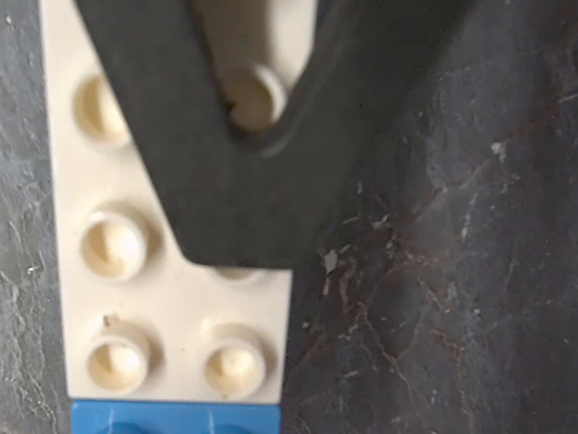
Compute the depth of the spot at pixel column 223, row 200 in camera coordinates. 7.3 cm
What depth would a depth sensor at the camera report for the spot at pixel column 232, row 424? 9.0 cm
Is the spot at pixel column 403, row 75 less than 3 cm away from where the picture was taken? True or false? false
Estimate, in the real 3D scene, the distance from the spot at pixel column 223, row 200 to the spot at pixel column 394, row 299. 10.8 cm
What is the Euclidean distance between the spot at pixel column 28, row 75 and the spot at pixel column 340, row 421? 12.2 cm
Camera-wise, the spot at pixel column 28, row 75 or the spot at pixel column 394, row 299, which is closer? the spot at pixel column 28, row 75
